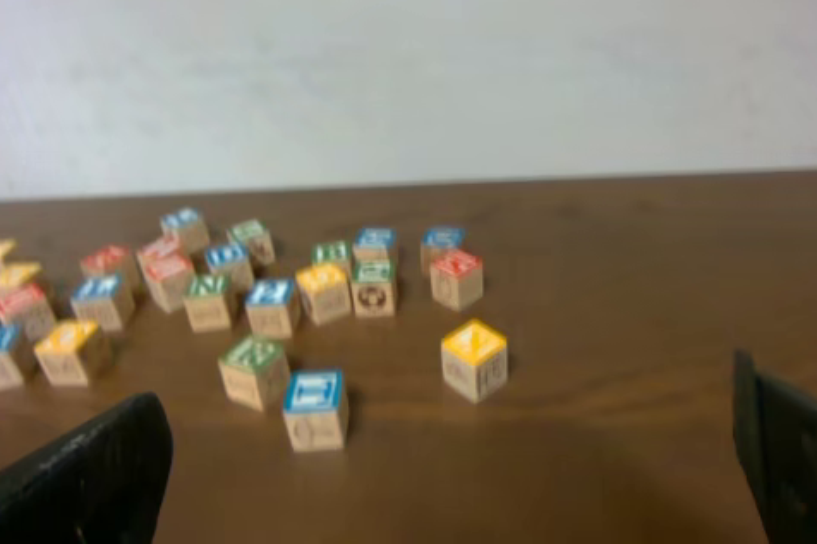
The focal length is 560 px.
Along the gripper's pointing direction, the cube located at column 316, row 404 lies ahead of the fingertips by 16.6 centimetres.
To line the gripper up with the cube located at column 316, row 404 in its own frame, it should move 6.8 centimetres to the left and 14.1 centimetres down.
